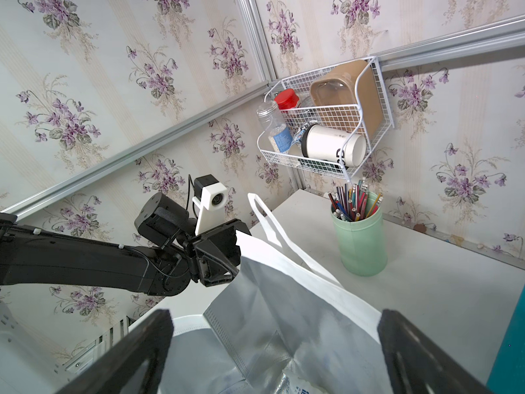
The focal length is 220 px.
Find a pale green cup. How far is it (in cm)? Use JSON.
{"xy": [360, 235], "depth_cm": 44.6}
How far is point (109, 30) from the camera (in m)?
0.505
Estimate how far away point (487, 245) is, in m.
0.484
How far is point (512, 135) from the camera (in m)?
0.378
